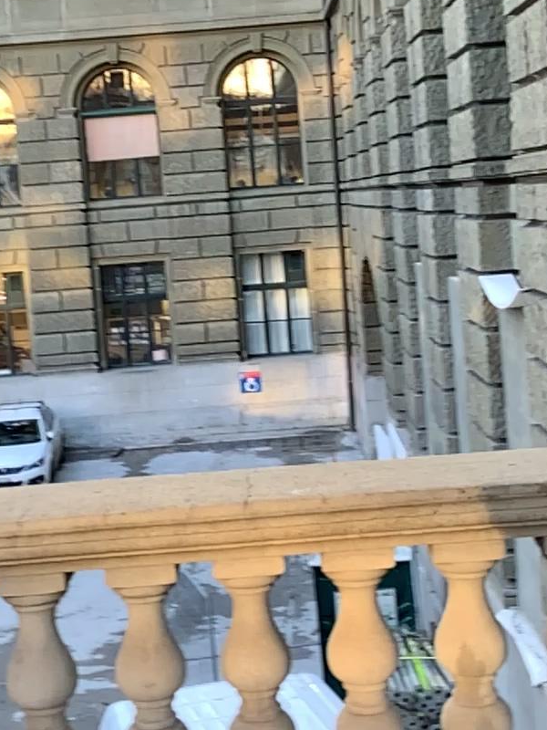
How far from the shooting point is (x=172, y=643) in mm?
3004

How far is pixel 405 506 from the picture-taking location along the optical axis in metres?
2.96

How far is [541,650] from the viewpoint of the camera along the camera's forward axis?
9.92 ft

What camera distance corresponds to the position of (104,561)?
297cm

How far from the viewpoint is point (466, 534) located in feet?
9.73

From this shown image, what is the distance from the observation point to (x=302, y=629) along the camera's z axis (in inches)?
118
